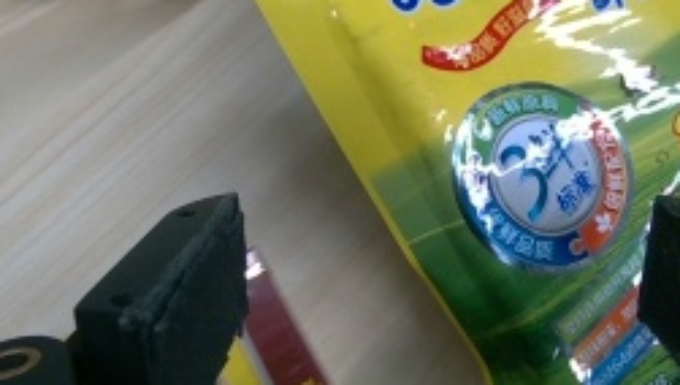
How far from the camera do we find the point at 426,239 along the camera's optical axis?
126 mm

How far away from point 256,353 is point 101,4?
13.2cm

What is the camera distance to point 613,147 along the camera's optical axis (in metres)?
0.128

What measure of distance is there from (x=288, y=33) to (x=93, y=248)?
7.7cm

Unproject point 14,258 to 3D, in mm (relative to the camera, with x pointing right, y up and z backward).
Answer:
(-81, -17, -155)

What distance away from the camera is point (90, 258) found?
0.512 ft

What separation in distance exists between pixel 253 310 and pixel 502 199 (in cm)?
5.8

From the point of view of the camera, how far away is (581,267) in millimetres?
123

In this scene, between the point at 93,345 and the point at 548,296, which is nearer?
the point at 93,345

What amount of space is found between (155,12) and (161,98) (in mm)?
35

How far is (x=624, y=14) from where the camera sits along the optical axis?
13.4 centimetres

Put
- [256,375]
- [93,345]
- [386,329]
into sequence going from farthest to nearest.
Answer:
[386,329]
[256,375]
[93,345]

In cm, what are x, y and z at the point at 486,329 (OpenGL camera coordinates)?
(3.2, -3.0, -12.6)

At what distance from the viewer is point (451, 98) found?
0.125 metres

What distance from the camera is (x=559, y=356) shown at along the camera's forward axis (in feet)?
0.401

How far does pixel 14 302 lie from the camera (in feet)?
0.490

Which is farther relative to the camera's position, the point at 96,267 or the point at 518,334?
the point at 96,267

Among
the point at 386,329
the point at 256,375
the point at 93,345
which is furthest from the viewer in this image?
the point at 386,329

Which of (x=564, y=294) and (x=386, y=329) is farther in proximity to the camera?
(x=386, y=329)

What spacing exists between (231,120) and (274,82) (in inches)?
0.76

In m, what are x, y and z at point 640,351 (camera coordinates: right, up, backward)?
(0.068, -0.036, -0.126)

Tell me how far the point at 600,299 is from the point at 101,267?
0.121 m

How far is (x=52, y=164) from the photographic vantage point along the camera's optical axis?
0.551ft
